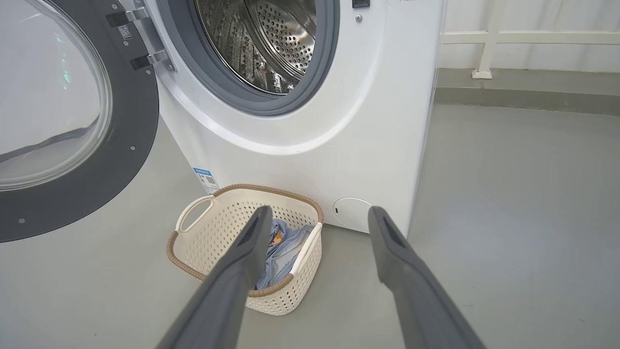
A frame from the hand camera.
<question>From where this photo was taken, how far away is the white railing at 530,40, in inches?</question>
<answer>About 31.7 inches</answer>
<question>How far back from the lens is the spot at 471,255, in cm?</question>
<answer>About 47.3 centimeters</answer>
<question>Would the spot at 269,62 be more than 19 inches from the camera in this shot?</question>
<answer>Yep</answer>
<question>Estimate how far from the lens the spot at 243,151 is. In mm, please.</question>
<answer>About 523 millimeters</answer>
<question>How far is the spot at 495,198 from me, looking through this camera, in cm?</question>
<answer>About 57.4 centimeters</answer>
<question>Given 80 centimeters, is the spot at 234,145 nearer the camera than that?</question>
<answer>Yep</answer>
